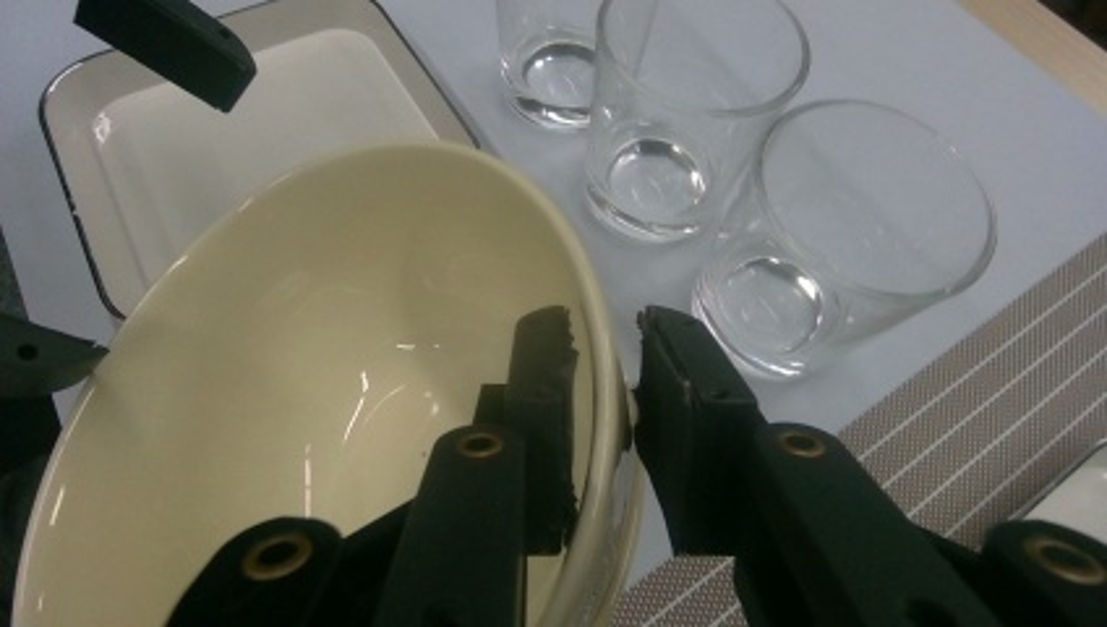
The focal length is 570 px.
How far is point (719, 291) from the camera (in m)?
0.238
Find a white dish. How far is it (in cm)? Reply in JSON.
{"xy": [163, 160], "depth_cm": 25.0}
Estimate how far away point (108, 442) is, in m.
0.105
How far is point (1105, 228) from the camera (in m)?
0.277
